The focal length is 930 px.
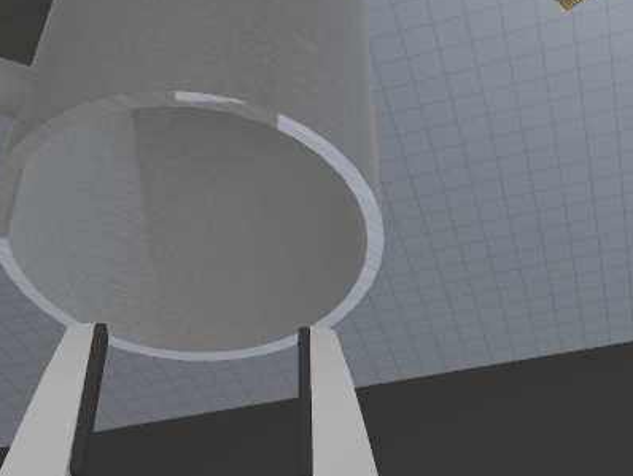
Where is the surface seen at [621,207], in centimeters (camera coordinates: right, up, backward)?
(9.6, 0.9, -29.3)

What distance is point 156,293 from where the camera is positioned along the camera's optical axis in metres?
0.205

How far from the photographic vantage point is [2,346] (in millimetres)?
345

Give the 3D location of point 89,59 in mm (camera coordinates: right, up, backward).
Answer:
(-39, 30, -156)

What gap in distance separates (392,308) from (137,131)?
0.427 ft

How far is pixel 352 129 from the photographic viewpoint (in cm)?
16.4

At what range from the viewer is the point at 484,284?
32.0cm

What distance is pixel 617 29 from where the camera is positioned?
0.801 feet

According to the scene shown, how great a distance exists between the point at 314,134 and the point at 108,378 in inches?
9.22

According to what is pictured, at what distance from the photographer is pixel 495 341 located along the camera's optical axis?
0.344 metres

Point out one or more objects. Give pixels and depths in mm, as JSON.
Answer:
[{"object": "mug", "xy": [166, 26], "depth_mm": 158}]

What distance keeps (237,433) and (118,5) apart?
0.616m

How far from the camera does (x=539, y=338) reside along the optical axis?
343mm

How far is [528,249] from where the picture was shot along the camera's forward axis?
30.7cm
